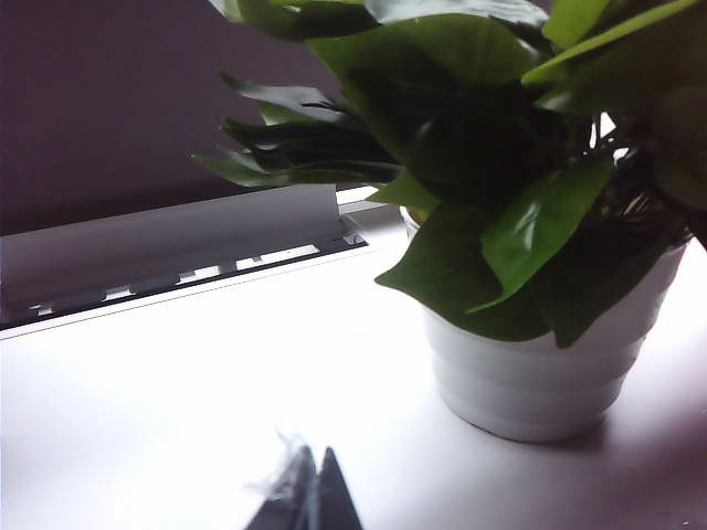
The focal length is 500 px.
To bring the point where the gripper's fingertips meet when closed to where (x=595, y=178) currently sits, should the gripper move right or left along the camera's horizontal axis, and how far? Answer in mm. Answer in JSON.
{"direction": "right", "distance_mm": 72}

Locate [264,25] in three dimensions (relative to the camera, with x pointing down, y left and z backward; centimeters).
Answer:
(-8.5, 3.5, -17.7)

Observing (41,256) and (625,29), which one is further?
(41,256)

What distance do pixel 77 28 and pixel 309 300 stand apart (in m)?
0.351

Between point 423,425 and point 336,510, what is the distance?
0.849 ft

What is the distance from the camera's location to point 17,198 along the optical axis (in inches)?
20.97

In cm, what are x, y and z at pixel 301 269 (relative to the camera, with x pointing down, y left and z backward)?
(0.4, 6.6, -53.5)

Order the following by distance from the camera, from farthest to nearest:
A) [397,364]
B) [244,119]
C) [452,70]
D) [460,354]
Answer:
[244,119] > [397,364] > [460,354] > [452,70]

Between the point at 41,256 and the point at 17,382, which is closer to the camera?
the point at 17,382

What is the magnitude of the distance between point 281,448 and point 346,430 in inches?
1.69

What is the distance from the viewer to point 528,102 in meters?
0.157

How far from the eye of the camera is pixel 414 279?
0.579ft

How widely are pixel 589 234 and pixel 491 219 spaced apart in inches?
1.22

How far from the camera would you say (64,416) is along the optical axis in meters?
0.354

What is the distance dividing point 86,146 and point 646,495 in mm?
578

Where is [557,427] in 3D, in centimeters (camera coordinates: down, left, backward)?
(9.6, -11.5, -29.9)

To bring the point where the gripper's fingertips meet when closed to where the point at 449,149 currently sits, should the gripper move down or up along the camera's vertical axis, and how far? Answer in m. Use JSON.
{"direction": "up", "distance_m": 0.075}

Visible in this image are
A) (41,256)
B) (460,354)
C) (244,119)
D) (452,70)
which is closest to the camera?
(452,70)

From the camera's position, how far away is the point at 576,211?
13.1 cm

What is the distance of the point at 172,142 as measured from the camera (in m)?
0.567

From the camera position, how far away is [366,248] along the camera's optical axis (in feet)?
1.862

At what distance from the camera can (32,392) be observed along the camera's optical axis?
38.0 cm

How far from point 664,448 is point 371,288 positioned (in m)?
0.270

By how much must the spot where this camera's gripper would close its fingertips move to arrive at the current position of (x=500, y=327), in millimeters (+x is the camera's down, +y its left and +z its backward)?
(-16, -58, -84)

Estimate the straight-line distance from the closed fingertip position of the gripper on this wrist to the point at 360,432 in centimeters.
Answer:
24.0

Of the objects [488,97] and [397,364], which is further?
[397,364]

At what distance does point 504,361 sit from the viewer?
274mm
